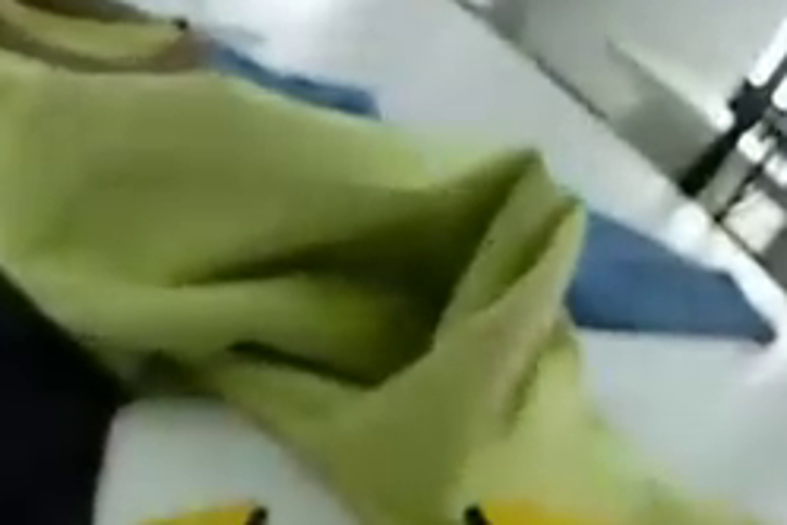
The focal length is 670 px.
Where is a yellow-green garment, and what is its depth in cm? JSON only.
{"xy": [254, 248], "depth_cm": 15.3}
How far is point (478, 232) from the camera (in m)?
0.157
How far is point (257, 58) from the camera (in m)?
0.336
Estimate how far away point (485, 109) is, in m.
0.472
